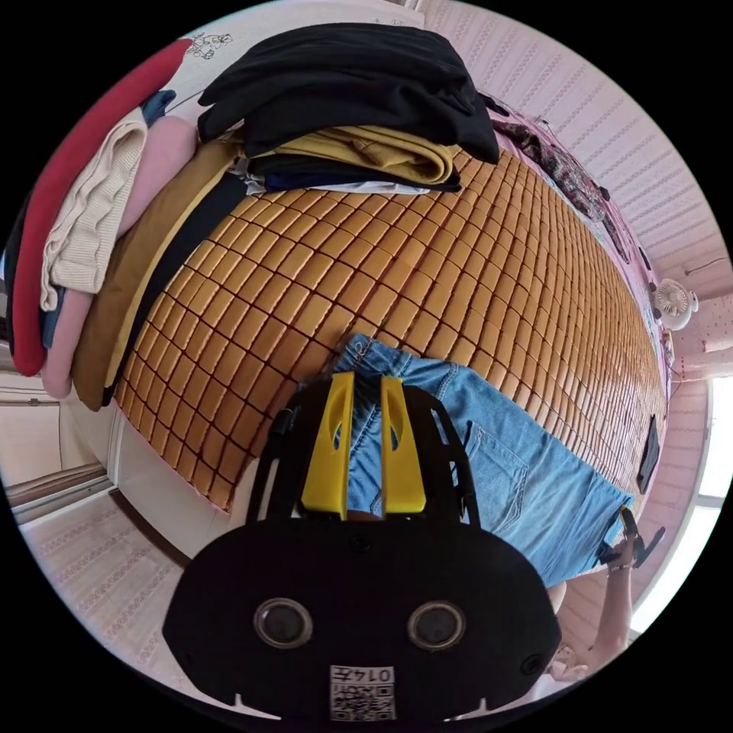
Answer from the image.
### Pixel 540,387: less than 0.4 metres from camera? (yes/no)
yes

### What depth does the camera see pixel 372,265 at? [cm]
Somewhere near 21.5 centimetres.

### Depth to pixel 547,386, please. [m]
That's 0.243 metres.

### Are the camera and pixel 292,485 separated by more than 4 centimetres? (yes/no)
yes

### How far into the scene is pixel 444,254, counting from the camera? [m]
I'd estimate 0.234 metres.

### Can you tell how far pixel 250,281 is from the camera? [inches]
Pixel 250,281 sits about 7.9 inches away.

